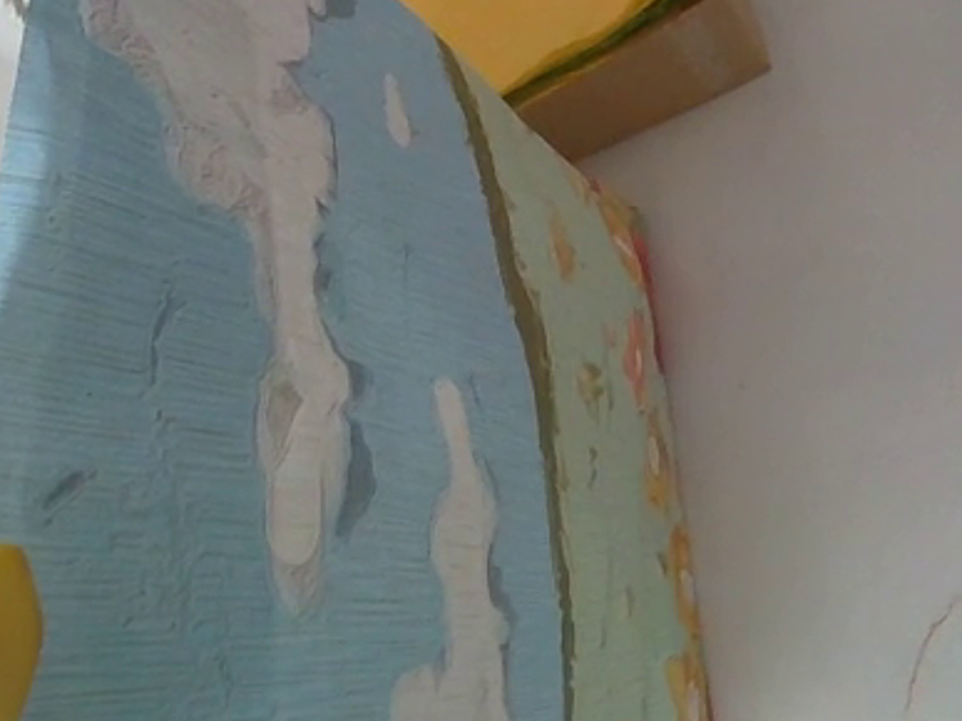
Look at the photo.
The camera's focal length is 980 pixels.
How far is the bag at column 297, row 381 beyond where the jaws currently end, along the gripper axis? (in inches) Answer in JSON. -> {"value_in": 2.5}
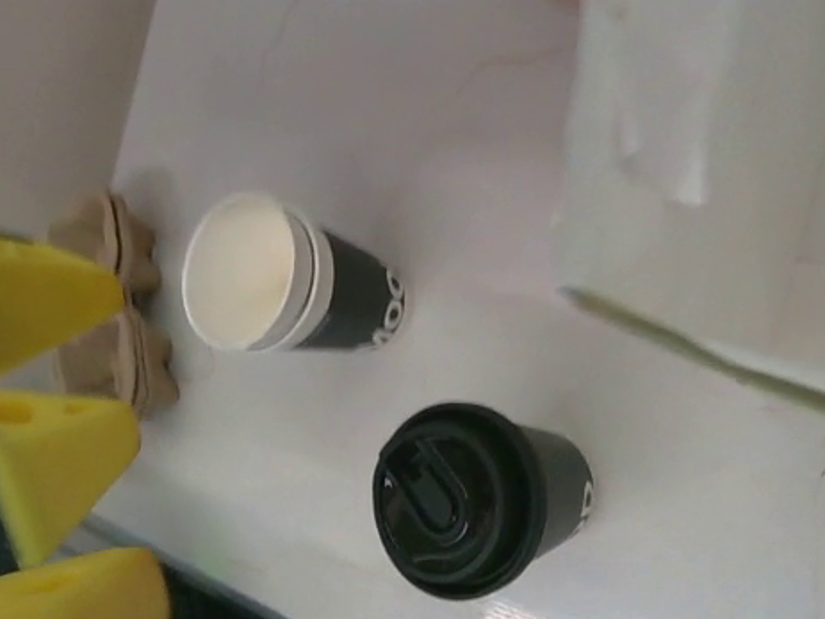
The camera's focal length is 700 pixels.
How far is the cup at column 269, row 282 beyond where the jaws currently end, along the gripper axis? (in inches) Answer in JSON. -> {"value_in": 11.5}
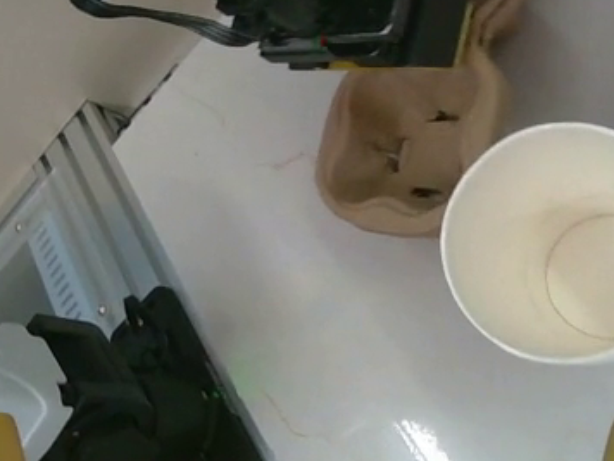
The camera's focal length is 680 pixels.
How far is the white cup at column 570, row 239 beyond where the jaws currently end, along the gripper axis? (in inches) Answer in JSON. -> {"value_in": 9.0}
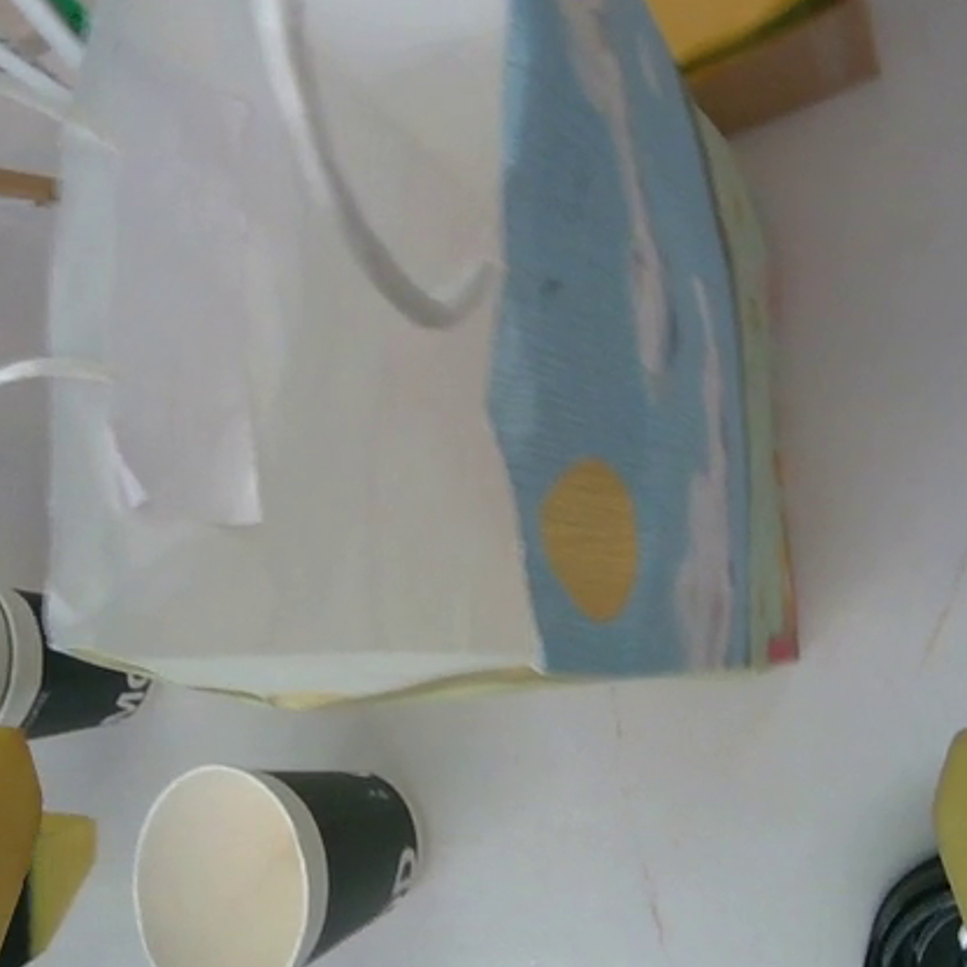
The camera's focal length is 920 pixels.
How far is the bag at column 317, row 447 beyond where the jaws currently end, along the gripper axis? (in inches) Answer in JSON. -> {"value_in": 6.9}
